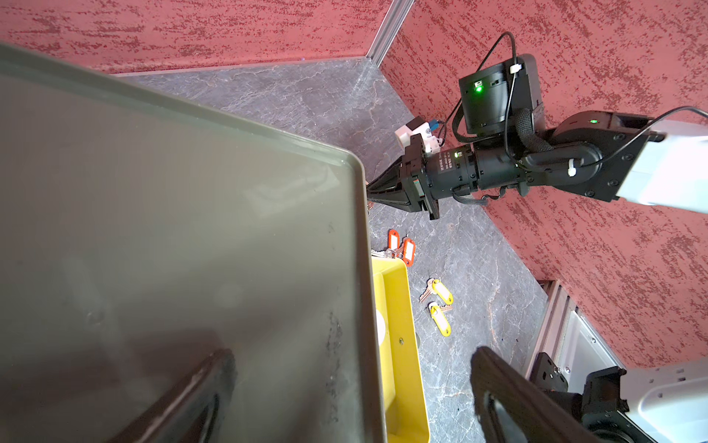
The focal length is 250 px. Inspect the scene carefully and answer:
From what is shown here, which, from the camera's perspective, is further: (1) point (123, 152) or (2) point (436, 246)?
(2) point (436, 246)

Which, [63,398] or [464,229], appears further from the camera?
[464,229]

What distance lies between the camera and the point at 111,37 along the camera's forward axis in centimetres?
32.6

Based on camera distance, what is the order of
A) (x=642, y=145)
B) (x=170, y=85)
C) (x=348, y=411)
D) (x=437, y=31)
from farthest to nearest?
(x=437, y=31), (x=170, y=85), (x=642, y=145), (x=348, y=411)

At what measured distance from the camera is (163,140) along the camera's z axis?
123 millimetres

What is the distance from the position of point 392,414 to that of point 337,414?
0.27m

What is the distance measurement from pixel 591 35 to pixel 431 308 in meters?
0.52

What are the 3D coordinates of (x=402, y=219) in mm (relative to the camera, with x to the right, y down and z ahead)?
(96, -1, 470)

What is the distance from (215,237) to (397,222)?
1.233 ft

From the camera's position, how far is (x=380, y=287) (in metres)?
0.38

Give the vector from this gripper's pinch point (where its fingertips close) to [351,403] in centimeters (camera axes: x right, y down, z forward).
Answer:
(0.0, 2.7, 1.7)

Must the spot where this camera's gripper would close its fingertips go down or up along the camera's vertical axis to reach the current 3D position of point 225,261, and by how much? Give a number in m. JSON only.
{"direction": "up", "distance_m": 0.033}

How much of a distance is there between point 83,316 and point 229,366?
0.05 m

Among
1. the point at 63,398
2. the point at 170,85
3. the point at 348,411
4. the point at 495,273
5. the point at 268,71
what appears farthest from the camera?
the point at 495,273

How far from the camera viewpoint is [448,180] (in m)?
0.30

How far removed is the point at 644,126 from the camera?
0.21 m

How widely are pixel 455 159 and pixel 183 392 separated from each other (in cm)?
30.8

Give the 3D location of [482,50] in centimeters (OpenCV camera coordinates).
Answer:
(28.6, -34.4, 53.8)

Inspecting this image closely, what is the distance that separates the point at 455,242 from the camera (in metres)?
0.51

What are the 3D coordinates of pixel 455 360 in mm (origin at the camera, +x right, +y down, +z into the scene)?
(165, 209, 393)

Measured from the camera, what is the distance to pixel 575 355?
52.7cm

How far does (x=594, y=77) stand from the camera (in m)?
0.44

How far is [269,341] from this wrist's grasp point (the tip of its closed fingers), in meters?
0.04

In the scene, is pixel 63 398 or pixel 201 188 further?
pixel 201 188

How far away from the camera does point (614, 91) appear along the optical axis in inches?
17.01

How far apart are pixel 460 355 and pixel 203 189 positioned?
434 millimetres

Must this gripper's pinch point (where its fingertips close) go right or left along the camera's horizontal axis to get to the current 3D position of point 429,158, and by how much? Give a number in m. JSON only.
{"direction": "right", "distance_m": 0.099}
